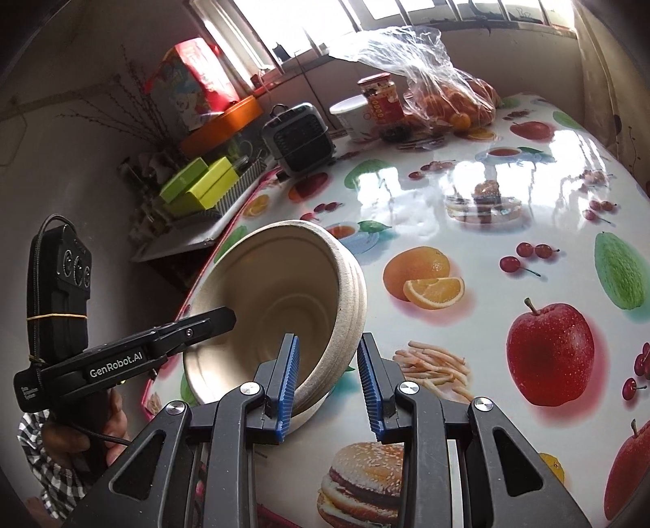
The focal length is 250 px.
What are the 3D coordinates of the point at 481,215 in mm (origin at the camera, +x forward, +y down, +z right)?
(227, -67, 170)

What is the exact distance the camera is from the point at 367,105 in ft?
1.314

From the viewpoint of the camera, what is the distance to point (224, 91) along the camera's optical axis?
58.9cm

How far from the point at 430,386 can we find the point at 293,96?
831 mm

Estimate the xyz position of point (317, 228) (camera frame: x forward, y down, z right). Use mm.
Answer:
(152, -29, -4)

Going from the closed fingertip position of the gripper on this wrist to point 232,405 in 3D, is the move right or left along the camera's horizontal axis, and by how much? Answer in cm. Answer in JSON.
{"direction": "left", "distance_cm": 3.1}

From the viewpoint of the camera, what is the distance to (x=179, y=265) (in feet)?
3.256

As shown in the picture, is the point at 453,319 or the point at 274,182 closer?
the point at 453,319

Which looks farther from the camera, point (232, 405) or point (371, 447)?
point (371, 447)

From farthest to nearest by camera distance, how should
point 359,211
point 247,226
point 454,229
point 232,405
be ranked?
point 247,226 > point 359,211 > point 454,229 > point 232,405

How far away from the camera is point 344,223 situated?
32.2 centimetres

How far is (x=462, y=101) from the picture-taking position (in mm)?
312

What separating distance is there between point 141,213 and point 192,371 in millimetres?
1057

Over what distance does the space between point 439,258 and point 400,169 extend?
0.193 meters

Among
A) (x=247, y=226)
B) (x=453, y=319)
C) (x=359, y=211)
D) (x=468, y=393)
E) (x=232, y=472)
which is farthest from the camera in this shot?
(x=247, y=226)

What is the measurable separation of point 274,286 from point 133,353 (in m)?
0.118

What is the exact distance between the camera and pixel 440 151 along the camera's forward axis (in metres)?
0.334

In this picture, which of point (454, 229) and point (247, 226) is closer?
point (454, 229)

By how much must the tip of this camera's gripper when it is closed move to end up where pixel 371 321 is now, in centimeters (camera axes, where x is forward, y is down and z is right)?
(8.7, 0.3, 4.0)

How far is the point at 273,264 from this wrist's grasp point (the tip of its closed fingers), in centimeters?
8.3

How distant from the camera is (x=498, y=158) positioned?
0.267 m

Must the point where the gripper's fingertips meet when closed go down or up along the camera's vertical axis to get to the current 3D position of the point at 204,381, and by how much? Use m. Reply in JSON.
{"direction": "down", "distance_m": 0.036}

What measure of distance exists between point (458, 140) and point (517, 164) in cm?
12.7

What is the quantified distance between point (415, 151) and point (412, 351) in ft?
1.099

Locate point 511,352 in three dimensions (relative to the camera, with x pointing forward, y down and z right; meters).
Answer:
(0.141, 0.056, 0.138)

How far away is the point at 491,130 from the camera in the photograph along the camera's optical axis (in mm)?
317

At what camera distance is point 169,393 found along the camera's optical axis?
0.914 ft
